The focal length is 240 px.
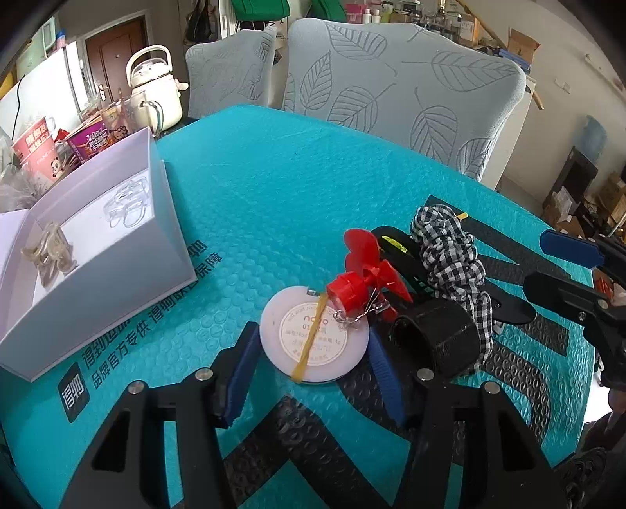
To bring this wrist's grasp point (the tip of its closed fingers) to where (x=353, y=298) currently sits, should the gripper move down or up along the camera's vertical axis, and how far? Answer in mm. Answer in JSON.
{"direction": "up", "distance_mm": 21}

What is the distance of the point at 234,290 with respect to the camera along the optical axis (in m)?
0.14

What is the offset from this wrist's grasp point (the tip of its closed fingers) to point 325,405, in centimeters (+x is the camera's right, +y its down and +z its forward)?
(0.7, 3.1, -3.2)

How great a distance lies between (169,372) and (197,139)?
0.29 meters

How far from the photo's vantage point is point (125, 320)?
120 millimetres

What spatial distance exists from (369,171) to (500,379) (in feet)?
0.65

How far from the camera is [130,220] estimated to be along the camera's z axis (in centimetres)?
17.3

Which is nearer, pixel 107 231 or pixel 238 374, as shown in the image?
pixel 238 374

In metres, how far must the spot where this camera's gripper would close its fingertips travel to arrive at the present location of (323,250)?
0.05

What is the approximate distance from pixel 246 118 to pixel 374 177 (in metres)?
0.21

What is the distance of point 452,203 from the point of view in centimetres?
18.1

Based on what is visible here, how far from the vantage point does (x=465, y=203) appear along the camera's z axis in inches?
7.13

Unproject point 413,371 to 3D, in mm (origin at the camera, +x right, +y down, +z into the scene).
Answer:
(36, 38, 74)

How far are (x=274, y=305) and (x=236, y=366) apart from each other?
0.131 feet

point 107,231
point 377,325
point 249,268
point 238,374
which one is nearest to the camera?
point 238,374

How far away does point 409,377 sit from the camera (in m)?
0.07

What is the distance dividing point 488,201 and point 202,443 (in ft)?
0.86

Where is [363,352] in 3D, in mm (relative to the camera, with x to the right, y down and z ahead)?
(23, 39, 102)

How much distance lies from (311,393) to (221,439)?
51mm

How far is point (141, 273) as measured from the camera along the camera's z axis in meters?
0.11

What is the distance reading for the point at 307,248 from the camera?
0.508 ft

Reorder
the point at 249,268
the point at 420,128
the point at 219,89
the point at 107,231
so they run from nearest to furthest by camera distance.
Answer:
the point at 249,268 < the point at 107,231 < the point at 420,128 < the point at 219,89

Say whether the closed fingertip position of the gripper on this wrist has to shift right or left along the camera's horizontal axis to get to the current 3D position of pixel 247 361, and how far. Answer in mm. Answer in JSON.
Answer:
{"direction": "left", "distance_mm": 26}

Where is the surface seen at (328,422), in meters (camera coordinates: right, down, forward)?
(0.008, 0.073, 0.094)

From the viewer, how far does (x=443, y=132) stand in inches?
11.25

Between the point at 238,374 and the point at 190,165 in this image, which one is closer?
the point at 238,374

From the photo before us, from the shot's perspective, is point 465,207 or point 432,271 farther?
point 465,207
